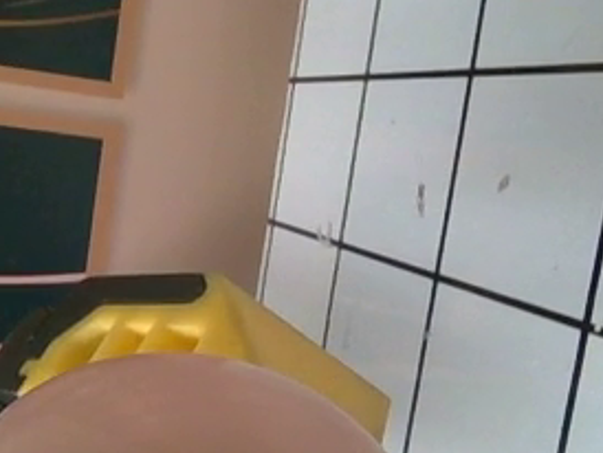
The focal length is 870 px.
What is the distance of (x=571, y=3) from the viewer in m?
0.38

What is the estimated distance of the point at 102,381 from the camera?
84 millimetres

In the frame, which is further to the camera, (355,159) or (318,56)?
(318,56)

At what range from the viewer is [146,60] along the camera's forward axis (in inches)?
25.61

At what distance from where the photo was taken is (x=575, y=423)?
355mm

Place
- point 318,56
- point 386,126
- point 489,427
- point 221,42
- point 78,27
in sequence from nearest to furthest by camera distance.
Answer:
point 489,427, point 386,126, point 318,56, point 78,27, point 221,42

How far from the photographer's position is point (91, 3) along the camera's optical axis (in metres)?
0.63

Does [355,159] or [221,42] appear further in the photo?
[221,42]

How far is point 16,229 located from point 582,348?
1.385 feet

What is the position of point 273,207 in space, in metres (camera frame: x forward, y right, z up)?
(0.626, -0.021, 0.013)

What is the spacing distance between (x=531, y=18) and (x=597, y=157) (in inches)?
3.08

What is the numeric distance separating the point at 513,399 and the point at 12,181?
1.308 ft

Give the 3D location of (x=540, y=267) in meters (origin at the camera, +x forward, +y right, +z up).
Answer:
(0.381, 0.097, -0.017)

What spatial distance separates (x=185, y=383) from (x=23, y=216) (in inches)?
22.84

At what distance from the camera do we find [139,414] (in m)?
0.08

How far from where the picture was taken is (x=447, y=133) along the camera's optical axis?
44.9cm

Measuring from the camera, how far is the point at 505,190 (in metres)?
0.41

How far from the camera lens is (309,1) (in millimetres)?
608

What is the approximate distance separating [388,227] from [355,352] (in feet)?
0.25

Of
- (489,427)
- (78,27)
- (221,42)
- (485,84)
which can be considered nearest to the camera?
(489,427)

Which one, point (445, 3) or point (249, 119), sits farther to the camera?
point (249, 119)

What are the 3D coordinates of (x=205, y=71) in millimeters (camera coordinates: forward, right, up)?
(669, -75, 119)

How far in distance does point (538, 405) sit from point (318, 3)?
325 mm
